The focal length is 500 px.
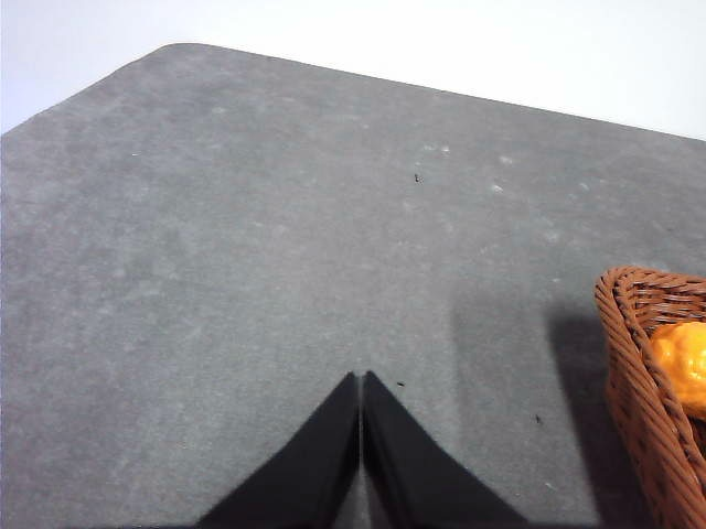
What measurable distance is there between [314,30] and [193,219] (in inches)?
17.21

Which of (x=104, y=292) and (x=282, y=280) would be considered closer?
(x=104, y=292)

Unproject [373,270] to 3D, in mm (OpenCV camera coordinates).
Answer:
(4, 5, 350)

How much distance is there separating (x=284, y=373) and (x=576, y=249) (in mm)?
274

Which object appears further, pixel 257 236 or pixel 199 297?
pixel 257 236

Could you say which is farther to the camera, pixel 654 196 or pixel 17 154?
pixel 654 196

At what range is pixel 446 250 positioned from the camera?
386mm

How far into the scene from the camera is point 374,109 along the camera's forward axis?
0.607 metres

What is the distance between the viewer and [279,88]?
0.609 m

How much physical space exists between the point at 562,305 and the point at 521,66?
18.02 inches

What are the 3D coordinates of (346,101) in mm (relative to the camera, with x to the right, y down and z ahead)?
(-25, -198, 614)

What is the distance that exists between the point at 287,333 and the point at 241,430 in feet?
0.220

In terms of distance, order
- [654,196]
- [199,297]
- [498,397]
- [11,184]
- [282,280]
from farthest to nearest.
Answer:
1. [654,196]
2. [11,184]
3. [282,280]
4. [199,297]
5. [498,397]

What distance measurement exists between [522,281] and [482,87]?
0.434 m

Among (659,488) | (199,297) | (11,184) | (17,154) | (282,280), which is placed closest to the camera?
(659,488)

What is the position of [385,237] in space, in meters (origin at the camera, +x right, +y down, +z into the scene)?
(0.014, -0.020, 0.387)

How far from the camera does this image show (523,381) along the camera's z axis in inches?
11.38

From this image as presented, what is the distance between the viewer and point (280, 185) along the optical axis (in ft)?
1.392

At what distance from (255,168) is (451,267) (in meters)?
0.196

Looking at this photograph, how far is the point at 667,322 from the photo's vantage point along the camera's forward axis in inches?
11.15

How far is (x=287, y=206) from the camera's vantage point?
1.306 feet

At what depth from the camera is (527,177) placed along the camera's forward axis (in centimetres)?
51.6

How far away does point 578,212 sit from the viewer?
1.552ft
